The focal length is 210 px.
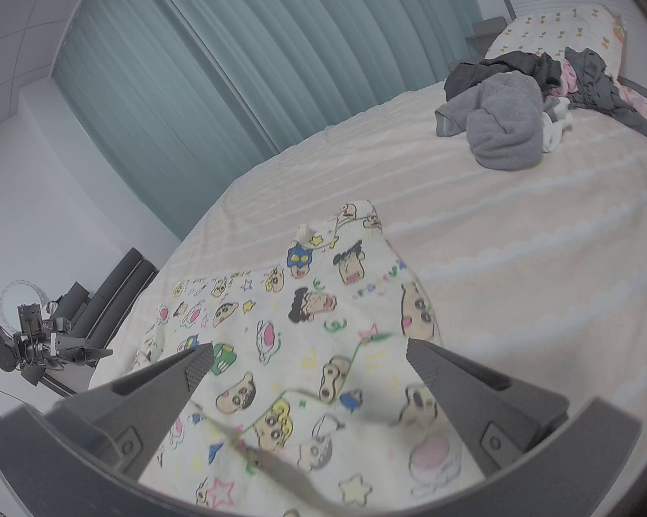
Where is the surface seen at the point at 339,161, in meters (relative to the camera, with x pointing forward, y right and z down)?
(0.524, 0.046, -0.263)

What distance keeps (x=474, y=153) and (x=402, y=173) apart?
0.126 metres

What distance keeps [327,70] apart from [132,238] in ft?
7.600

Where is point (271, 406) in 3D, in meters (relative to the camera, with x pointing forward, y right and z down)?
(0.165, -0.046, 0.139)

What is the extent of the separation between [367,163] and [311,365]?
0.411m

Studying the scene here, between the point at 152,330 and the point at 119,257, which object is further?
the point at 119,257

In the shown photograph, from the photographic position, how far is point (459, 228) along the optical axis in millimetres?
207

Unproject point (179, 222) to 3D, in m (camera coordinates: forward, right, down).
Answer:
(1.894, -1.565, -0.378)

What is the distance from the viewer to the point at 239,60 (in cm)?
88.9

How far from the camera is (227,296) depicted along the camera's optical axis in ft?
1.095

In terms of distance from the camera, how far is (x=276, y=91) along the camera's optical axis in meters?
1.042

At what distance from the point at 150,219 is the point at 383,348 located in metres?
2.558

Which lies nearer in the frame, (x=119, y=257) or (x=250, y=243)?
(x=250, y=243)

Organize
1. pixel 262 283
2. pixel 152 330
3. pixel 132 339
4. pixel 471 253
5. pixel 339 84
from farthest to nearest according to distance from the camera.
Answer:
pixel 339 84 > pixel 132 339 > pixel 152 330 > pixel 262 283 > pixel 471 253

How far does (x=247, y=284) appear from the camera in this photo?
1.082 feet

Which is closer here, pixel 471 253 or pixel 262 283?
pixel 471 253

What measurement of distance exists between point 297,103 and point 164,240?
198.4 cm

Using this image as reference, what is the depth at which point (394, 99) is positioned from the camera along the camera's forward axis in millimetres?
830

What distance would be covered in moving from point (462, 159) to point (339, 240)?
247 mm

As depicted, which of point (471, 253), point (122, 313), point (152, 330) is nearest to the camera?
point (471, 253)

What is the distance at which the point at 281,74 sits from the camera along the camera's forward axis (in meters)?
0.964

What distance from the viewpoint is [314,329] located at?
20.6 centimetres

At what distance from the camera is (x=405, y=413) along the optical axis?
116mm
